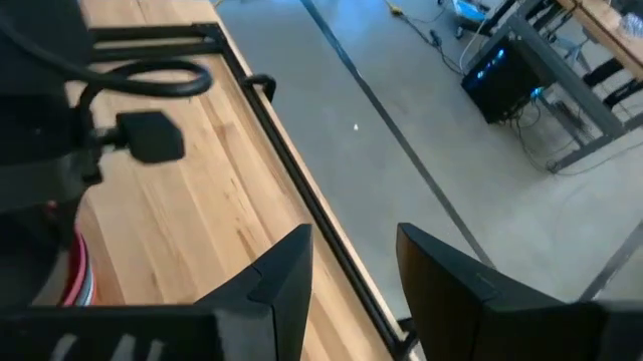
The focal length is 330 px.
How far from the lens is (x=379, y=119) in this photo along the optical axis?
215.8 centimetres

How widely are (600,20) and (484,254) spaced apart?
1.782 m

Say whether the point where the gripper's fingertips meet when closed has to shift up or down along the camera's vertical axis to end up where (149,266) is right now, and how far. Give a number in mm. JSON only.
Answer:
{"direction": "down", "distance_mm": 108}

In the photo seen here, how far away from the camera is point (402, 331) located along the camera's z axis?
22.01 inches

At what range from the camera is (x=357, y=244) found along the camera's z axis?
1618mm

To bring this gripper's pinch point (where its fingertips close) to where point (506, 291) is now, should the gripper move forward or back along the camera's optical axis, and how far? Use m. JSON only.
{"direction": "back", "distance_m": 0.047}

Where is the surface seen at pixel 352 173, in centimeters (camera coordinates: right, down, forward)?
(13.4, -4.0, 184.1)

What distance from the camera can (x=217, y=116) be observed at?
0.661 metres

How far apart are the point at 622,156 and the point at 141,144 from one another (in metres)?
4.201

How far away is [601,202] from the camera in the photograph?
2.619 m

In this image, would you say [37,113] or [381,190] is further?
[381,190]

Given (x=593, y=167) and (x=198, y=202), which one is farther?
(x=593, y=167)

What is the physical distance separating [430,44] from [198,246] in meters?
3.000

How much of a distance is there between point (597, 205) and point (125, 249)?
3227 millimetres

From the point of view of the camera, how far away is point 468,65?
2877mm

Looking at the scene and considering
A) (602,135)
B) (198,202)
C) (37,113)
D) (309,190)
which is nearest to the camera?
(37,113)

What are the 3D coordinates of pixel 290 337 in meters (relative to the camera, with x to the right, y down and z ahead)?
(-0.008, 0.035, 0.072)

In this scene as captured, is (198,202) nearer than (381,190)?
Yes

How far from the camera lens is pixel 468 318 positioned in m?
0.062

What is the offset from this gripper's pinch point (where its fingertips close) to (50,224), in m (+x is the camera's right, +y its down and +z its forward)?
(-0.220, 0.014, 0.135)

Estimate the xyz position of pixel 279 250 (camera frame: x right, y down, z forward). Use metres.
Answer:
(-0.012, 0.018, 0.084)

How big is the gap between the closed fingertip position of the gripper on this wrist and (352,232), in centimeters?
156.1

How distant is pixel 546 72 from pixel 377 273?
1.970m

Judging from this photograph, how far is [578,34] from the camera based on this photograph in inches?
135.37

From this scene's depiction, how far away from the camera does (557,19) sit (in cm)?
275.2

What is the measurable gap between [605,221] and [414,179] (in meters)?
1.731

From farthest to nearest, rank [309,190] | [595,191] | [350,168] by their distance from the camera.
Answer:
1. [595,191]
2. [350,168]
3. [309,190]
